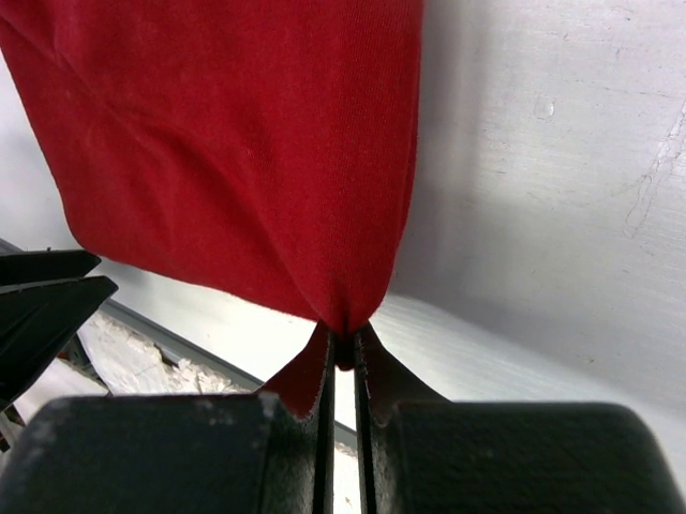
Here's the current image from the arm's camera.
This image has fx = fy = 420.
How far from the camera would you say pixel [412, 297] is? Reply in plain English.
Approximately 160 mm.
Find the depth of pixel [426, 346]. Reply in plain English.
168 mm.
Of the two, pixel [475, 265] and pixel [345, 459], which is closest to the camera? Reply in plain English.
The nearer one is pixel [475, 265].
